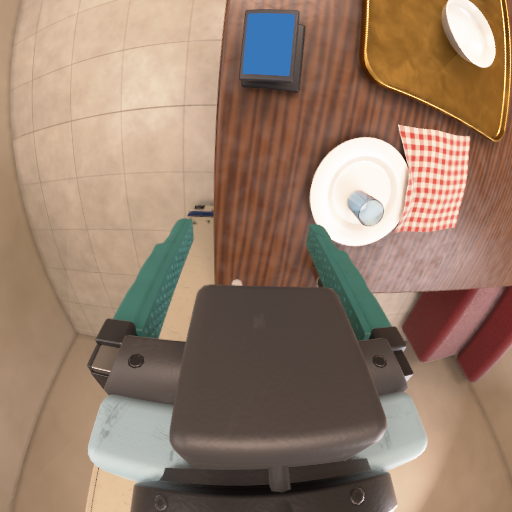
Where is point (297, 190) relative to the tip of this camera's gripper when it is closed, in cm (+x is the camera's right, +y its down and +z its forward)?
(9.2, -12.2, 32.7)

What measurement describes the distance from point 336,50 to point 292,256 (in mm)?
482

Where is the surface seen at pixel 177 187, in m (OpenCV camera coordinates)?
(-0.422, -0.369, 1.212)

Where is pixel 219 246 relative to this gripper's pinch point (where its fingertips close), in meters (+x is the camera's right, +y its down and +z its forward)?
(-0.082, -0.005, 0.393)

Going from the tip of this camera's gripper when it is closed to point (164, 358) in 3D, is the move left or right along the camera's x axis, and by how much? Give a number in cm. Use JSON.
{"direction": "left", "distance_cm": 2.0}

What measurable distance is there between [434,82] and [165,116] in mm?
1127

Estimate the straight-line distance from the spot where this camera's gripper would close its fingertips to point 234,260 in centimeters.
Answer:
41.9

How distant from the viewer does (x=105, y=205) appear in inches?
48.37

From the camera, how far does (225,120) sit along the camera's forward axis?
41.1 cm

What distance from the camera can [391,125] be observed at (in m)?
0.414

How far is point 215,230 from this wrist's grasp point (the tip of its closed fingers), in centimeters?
38.4

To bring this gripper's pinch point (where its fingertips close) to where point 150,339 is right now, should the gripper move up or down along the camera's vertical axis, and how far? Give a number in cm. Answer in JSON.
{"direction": "down", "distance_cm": 4.1}

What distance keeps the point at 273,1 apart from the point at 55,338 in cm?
249.6

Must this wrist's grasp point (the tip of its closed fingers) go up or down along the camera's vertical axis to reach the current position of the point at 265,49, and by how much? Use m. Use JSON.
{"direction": "up", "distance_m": 0.307}

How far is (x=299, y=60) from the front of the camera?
0.335 meters

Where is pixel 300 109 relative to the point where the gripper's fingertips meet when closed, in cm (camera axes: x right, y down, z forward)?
(9.0, -26.8, 23.5)

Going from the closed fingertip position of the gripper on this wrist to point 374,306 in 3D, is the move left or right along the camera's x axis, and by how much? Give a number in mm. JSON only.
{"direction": "right", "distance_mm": 54}

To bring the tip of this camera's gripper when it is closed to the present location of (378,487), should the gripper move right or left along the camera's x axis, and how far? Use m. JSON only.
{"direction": "right", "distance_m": 0.026}

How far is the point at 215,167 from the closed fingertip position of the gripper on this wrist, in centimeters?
34.7

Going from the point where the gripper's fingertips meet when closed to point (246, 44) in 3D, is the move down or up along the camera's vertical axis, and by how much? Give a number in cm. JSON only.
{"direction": "up", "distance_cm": 32.1}
